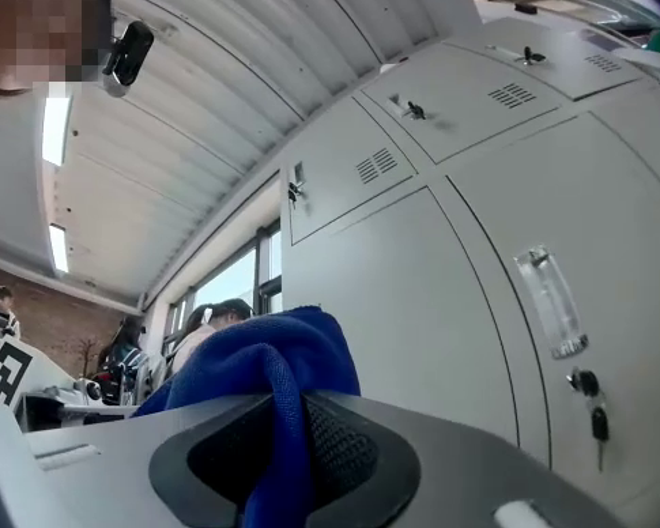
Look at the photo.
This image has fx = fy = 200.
> From the camera's point of view, which is nearer: the point at column 210, row 242 or the blue cloth at column 287, row 438? (Use "n/a" if it's out of view.)
blue cloth at column 287, row 438
> the point at column 196, row 135 further than 7 feet from cam
no
> For this image, determine the depth of the point at column 236, row 271. Measure in feet. Digits only.
6.7
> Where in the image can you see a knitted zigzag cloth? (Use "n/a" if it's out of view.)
n/a
